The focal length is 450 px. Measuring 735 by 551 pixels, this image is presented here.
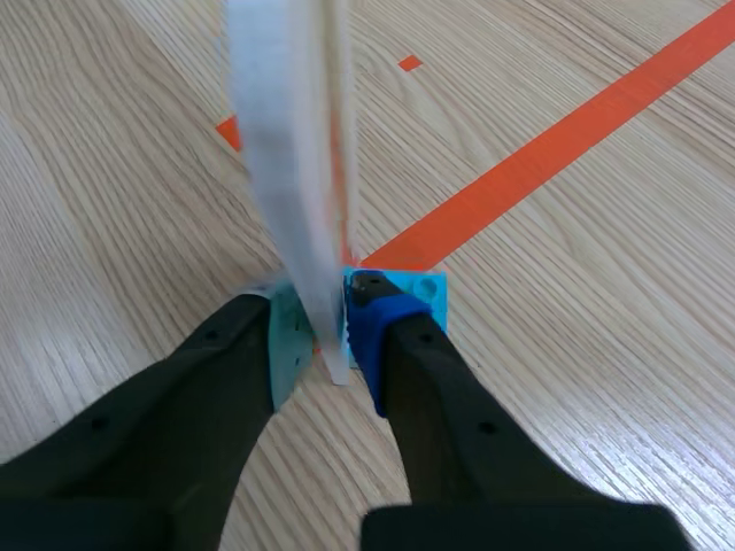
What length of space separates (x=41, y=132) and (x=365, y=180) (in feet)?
0.530

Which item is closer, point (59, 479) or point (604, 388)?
point (59, 479)

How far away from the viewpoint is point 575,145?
202 mm

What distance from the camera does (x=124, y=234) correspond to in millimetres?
190

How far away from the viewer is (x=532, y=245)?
0.182 meters

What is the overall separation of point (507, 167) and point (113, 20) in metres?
0.232

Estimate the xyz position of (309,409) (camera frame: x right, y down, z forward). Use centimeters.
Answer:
(-2.3, 4.8, 15.8)

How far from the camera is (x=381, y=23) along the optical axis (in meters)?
0.240

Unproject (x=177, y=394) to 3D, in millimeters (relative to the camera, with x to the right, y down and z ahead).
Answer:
(-31, 19, 71)

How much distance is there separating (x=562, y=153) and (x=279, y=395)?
0.533 ft

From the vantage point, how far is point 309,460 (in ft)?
0.496

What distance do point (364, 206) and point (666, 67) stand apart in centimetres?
16.9

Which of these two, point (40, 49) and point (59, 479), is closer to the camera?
point (59, 479)

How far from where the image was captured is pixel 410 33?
0.236 m

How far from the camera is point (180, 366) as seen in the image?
0.076m

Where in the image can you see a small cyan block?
[419, 287]

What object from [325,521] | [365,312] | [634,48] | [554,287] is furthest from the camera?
[634,48]

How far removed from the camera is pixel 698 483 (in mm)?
144
